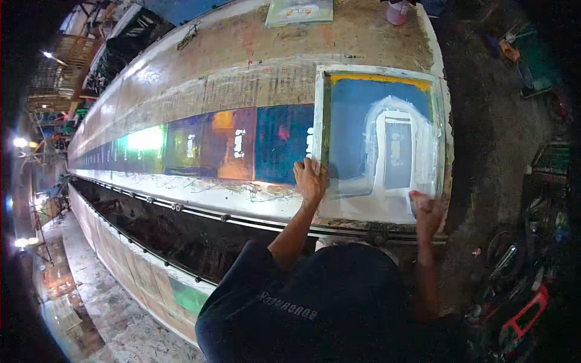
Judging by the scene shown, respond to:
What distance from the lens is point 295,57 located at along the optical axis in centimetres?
60.1

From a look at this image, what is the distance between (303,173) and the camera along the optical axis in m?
0.57

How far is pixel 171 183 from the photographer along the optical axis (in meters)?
0.82

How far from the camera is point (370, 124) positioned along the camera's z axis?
22.19 inches

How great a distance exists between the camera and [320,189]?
56.1 centimetres

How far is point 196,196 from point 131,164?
78.1cm

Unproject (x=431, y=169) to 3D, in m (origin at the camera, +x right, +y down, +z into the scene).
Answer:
(0.469, -0.061, 0.521)

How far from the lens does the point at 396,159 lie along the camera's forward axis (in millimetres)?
552

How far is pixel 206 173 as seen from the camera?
75.9 cm

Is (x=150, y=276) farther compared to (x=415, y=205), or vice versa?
(x=150, y=276)

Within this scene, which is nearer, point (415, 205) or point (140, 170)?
point (415, 205)

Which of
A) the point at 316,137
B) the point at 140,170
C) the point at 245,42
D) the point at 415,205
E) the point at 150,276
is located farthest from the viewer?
the point at 150,276

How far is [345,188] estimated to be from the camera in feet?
2.02

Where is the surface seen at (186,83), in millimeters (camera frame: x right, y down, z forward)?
(-585, -546, 746)

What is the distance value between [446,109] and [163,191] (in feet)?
4.49

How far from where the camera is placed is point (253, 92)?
0.66m

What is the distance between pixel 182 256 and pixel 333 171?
64.72 inches

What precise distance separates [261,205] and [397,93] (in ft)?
2.14

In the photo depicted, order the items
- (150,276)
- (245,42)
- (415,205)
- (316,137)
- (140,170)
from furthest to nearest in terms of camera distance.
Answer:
(150,276)
(140,170)
(245,42)
(316,137)
(415,205)

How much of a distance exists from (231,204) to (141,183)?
2.561 feet

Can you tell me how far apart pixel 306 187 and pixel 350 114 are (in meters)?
0.29

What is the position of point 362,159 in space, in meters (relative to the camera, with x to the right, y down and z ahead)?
(0.217, -0.092, 0.587)

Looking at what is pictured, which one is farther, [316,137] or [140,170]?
[140,170]
